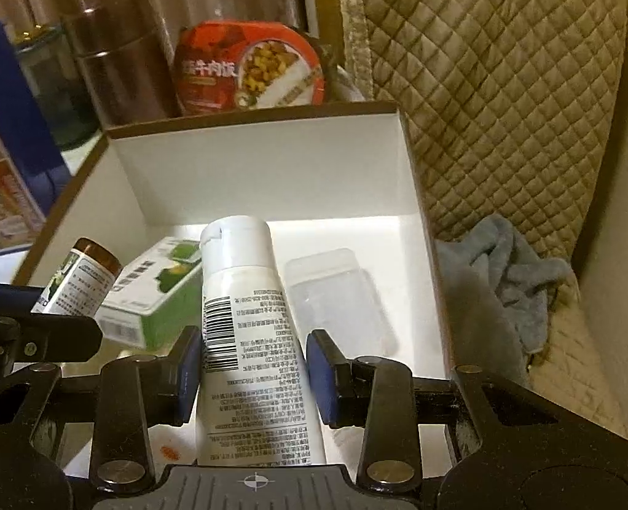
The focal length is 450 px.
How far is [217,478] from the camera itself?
0.058 metres

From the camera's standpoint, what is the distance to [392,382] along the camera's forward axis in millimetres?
89

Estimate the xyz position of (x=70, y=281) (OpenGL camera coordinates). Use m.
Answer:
(-0.096, -0.012, -0.165)

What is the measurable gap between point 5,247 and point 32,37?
0.925ft

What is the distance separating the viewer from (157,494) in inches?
2.08

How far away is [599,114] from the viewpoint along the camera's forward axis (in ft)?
1.817

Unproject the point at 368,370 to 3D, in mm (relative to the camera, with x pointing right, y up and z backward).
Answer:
(13, -26, -102)

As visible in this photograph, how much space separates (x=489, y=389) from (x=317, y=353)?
5.2 centimetres

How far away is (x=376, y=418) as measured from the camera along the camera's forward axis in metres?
0.076

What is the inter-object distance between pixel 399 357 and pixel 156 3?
1331 millimetres

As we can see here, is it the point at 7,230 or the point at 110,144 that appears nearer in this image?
the point at 110,144

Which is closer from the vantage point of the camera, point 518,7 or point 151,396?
point 151,396

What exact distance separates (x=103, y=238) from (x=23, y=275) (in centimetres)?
10.2

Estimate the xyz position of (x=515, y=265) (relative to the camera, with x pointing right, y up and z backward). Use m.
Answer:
(0.291, -0.017, -0.620)

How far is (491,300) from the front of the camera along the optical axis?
53.7 cm

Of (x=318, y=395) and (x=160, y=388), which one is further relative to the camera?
(x=318, y=395)

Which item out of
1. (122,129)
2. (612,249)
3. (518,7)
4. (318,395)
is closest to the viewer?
(318,395)

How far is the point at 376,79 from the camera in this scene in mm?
545

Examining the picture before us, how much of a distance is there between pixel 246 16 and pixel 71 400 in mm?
1460

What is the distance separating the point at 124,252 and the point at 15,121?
0.166 metres

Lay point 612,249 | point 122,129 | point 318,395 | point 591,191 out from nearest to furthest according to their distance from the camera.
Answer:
point 318,395 < point 122,129 < point 591,191 < point 612,249

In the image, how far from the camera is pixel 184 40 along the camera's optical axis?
49.7cm

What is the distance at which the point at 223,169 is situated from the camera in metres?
0.375
